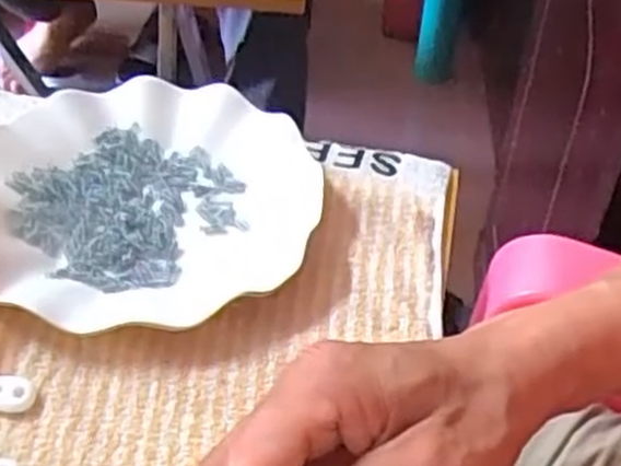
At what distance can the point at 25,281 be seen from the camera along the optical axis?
0.384 metres

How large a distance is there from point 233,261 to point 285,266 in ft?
0.096

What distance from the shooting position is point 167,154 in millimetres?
471

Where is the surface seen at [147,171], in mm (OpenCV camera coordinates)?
(-91, -34, 456)

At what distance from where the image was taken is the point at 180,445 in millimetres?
345

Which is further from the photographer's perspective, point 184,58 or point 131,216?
point 184,58

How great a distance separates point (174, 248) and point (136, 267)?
0.024m

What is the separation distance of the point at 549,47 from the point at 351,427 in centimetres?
61.5

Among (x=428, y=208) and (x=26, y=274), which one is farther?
(x=428, y=208)

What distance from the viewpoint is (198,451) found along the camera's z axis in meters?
0.343

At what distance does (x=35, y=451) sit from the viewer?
1.111ft

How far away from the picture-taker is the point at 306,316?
39.6 centimetres

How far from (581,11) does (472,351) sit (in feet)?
1.820

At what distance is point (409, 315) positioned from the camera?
0.403 metres

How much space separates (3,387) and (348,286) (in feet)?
0.545

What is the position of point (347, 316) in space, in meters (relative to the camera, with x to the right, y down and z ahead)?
(0.018, 0.040, 0.399)

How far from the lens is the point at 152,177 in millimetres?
454

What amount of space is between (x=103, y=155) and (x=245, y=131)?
8.1cm

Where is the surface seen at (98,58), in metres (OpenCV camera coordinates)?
(-0.388, -0.320, 1.508)

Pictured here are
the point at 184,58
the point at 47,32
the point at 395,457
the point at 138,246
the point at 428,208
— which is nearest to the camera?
the point at 395,457

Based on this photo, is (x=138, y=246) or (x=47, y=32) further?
(x=47, y=32)

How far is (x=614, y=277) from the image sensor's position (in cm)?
34.4

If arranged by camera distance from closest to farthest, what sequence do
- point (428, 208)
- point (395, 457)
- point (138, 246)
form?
1. point (395, 457)
2. point (138, 246)
3. point (428, 208)
